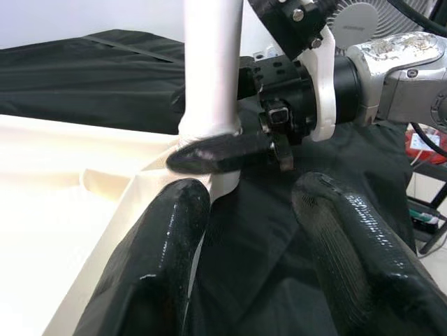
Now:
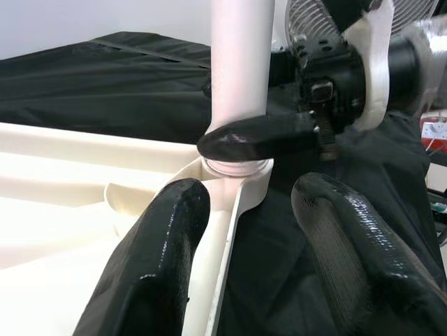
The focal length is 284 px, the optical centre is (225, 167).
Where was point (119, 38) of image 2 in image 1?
[113, 35]
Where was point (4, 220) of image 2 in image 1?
out of view
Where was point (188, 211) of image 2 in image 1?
on the gripper
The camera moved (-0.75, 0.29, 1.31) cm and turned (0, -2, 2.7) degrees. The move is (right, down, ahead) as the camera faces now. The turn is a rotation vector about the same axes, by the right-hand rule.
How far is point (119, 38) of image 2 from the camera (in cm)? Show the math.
Same point in image 1: (113, 35)
Lens distortion: small
Corrected for the turn = (113, 35) rotated by (0, 2, -2.7) degrees = (118, 42)
Disparity in y = 42 − 38 = 4 px, too small to triangulate
Depth by eye ≈ 53.8 cm
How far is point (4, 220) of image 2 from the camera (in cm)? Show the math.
Same point in image 1: out of view, so can't triangulate
Depth by eye ≈ 19.0 cm
